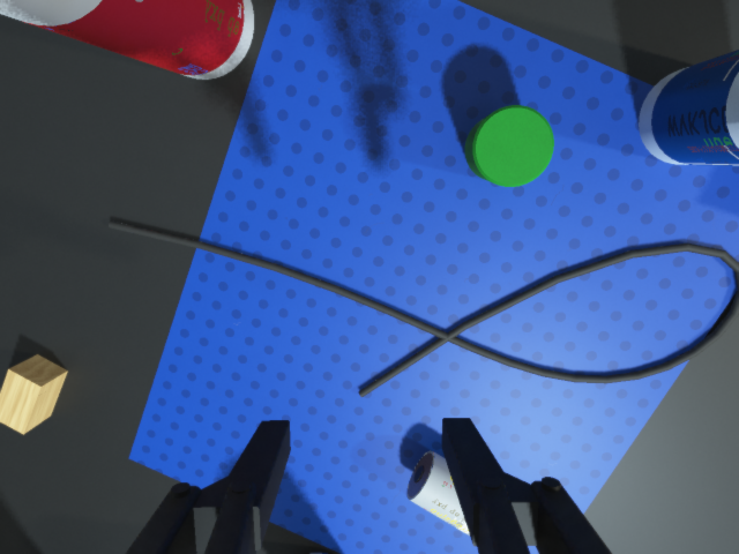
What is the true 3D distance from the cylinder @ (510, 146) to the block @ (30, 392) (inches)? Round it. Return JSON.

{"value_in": 13}

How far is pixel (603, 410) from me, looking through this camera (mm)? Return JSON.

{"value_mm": 295}

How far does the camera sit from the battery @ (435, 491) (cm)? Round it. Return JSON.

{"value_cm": 29}

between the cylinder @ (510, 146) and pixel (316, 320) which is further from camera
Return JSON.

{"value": "pixel (316, 320)"}

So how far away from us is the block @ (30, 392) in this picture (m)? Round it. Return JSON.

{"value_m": 0.31}

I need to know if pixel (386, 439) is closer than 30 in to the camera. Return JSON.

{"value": true}

